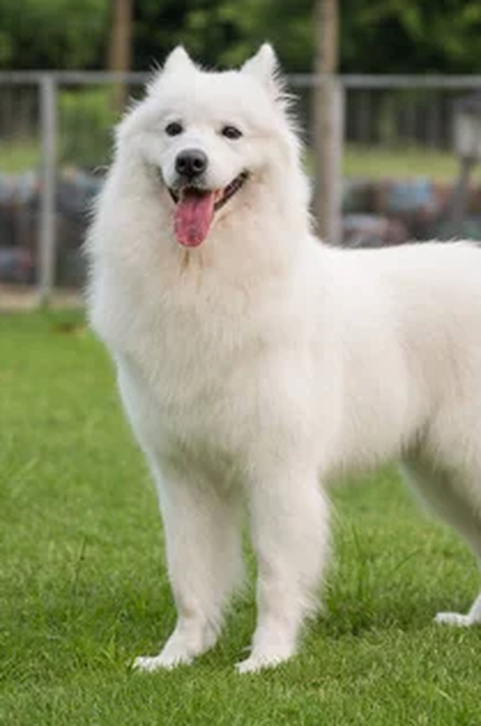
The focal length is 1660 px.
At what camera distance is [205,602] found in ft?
16.1

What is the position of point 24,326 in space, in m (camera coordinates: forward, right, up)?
(13.76, -1.78, 0.31)

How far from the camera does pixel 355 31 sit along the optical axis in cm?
2978

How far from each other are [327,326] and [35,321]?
933cm

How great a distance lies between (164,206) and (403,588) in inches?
69.6

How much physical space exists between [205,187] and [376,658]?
140 cm

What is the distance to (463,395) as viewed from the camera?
16.5 feet

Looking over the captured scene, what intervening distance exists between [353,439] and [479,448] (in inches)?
15.2

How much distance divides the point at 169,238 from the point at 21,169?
10386 millimetres

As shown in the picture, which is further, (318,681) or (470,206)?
(470,206)

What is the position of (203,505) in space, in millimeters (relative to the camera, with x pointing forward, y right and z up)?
(4907, -107, -417)

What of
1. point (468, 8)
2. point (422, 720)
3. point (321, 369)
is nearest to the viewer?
point (422, 720)

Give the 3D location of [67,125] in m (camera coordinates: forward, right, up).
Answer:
(14.77, -1.54, 2.11)

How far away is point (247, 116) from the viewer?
458 cm

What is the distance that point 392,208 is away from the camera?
1319 centimetres

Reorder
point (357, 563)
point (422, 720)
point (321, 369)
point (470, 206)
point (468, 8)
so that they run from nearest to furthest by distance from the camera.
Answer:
point (422, 720), point (321, 369), point (357, 563), point (470, 206), point (468, 8)

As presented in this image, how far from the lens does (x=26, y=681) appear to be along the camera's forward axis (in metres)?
4.52

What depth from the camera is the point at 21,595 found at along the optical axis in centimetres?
548

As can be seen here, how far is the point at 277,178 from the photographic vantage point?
4678 mm

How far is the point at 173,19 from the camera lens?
1362 inches

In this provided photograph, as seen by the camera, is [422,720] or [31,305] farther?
[31,305]

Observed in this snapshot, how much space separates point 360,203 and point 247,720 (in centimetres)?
952

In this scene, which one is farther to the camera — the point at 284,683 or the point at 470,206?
the point at 470,206
